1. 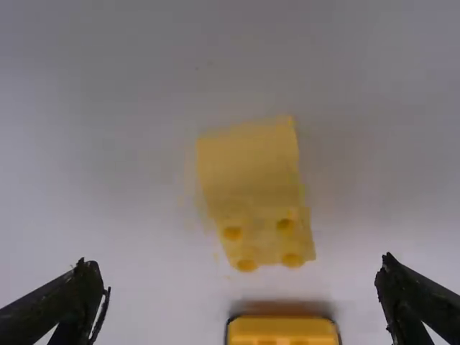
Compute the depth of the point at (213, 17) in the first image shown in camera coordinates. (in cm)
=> About 7.4 centimeters.
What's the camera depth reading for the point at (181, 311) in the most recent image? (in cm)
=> About 16.3 centimeters.
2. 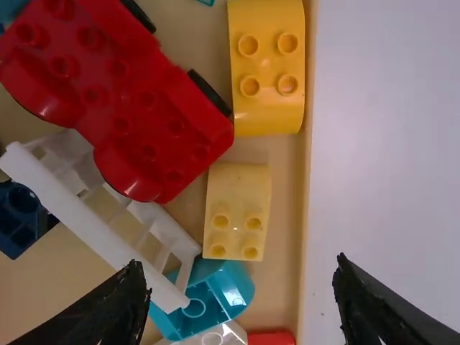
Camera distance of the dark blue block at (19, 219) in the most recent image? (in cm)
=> About 12.4 centimeters.
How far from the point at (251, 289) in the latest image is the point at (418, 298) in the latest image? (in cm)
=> About 12.0 centimeters.
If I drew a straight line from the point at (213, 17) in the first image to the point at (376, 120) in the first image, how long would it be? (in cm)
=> About 5.7 centimeters.
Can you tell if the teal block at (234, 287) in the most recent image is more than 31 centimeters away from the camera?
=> No.
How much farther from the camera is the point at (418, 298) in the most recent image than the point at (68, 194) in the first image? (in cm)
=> 7.5 centimeters.
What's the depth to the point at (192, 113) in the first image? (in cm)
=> About 9.0 centimeters.
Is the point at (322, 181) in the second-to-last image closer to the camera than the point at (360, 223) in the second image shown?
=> Yes.
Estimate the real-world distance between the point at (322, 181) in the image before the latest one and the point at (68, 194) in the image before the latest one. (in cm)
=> About 10.1 centimeters.
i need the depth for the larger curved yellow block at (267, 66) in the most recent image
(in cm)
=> About 11.8 centimeters.
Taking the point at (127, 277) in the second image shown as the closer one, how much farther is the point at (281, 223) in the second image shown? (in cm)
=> About 8.5 centimeters.
